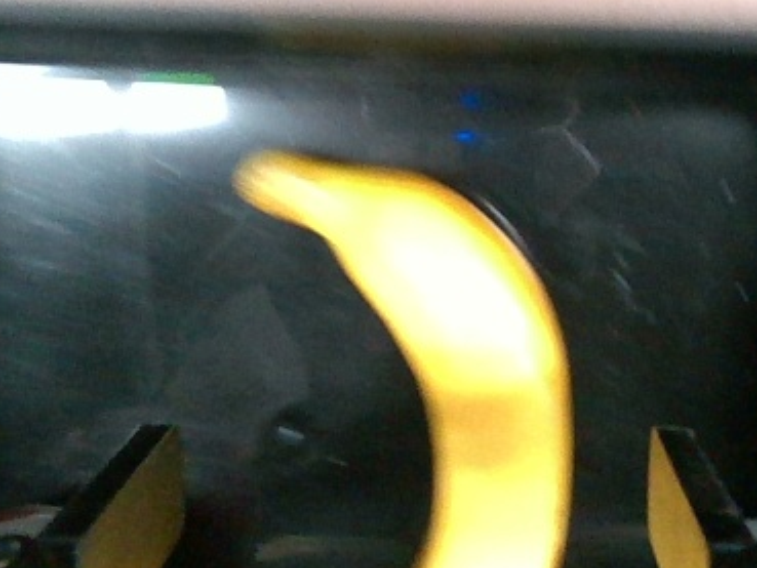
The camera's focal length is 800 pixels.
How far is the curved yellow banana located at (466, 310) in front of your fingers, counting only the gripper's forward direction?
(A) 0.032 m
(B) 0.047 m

(A)

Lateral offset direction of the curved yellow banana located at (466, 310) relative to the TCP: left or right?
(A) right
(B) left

(A)

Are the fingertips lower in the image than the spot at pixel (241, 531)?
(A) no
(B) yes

(A)

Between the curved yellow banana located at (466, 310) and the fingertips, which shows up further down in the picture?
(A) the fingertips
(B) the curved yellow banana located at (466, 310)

(A)

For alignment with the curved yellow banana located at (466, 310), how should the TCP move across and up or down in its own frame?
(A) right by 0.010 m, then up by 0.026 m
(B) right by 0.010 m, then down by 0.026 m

(A)

